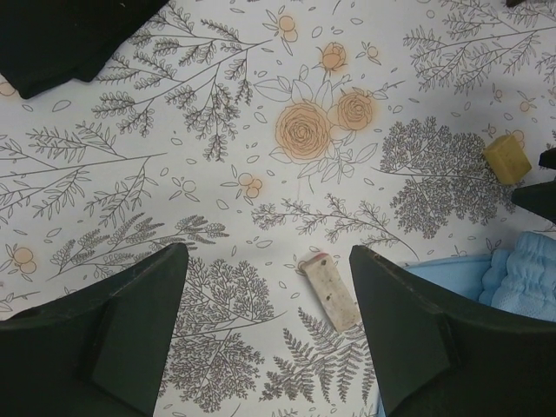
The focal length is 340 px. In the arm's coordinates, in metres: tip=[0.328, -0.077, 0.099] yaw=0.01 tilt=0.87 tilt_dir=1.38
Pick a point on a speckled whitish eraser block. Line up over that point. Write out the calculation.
Speckled whitish eraser block: pixel (342, 312)
Where the gripper would land: (241, 235)
Error right in the picture ≈ 0.068 m
Error up in the picture ≈ -0.054 m
Picture right, in the arm's axes = (cos(yaw), sin(yaw)) = (cos(0.01), sin(0.01)) = (1.000, 0.010)
Picture up, in the arm's axes = (-sin(yaw), cos(yaw)) = (-0.010, 1.000)
Move = error right · picture right + error up · picture up = 0.068 · (1.000, 0.010) + (-0.054) · (-0.010, 1.000) = (0.069, -0.053) m
Goal = tip + move = (0.328, -0.077) + (0.069, -0.053) = (0.397, -0.130) m
Distance to move = √(0.069² + (-0.053)²) = 0.087 m
Lined up already (within 0.02 m)? 0.087 ≥ 0.02, so no
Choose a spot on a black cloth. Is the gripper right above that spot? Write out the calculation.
Black cloth: pixel (55, 41)
Where the gripper would land: (241, 235)
Error right in the picture ≈ -0.106 m
Error up in the picture ≈ 0.112 m
Picture right, in the arm's axes = (cos(yaw), sin(yaw)) = (cos(0.01), sin(0.01)) = (1.000, 0.010)
Picture up, in the arm's axes = (-sin(yaw), cos(yaw)) = (-0.010, 1.000)
Move = error right · picture right + error up · picture up = -0.106 · (1.000, 0.010) + 0.112 · (-0.010, 1.000) = (-0.107, 0.111) m
Goal = tip + move = (0.328, -0.077) + (-0.107, 0.111) = (0.221, 0.034) m
Distance to move = √((-0.107)² + 0.111²) = 0.154 m
Lined up (within 0.02 m)? 0.154 ≥ 0.02, so no
